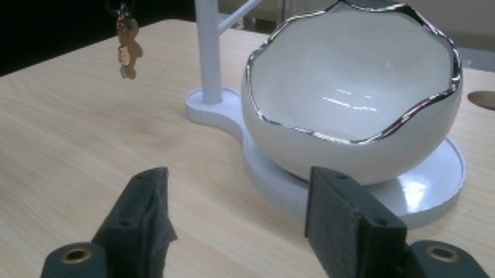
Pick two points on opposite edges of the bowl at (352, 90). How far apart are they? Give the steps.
Physical size ≈ 12.3 cm
Opposite edges: (243, 81), (458, 98)
Apparent size = √((458 - 243)² + (98 - 81)²) = 216 px
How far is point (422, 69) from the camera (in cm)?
23.2
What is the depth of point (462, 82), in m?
0.198
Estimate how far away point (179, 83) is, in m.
0.433
